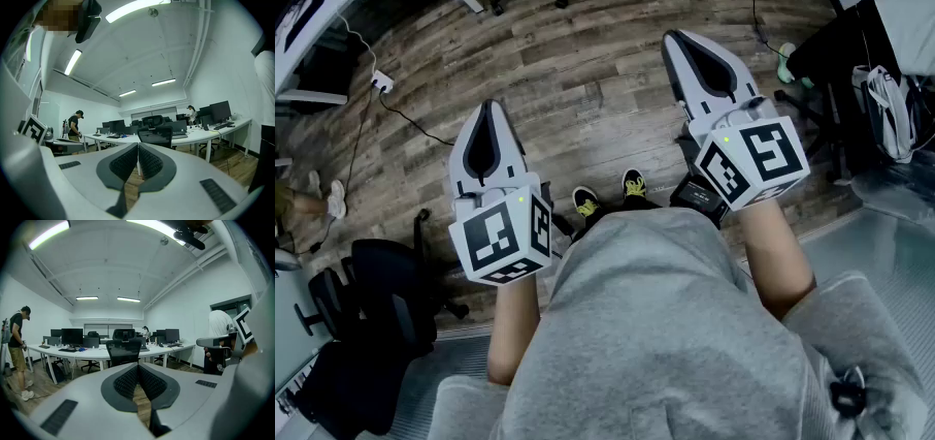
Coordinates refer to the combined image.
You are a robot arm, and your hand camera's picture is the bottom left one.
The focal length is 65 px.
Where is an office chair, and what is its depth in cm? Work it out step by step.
Location: (124, 351)
Edge pixels: (108, 354), (140, 348)
Apparent size = √((140 − 108)² + (354 − 348)²) = 33 px
Real size ≈ 47.3 cm
Depth = focal length × real size ÷ apparent size = 65 × 47.3 ÷ 33 = 93.2 cm
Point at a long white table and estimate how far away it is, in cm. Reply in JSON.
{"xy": [81, 354], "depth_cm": 86.4}
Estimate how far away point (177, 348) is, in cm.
134.9
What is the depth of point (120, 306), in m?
4.419
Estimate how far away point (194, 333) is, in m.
1.690
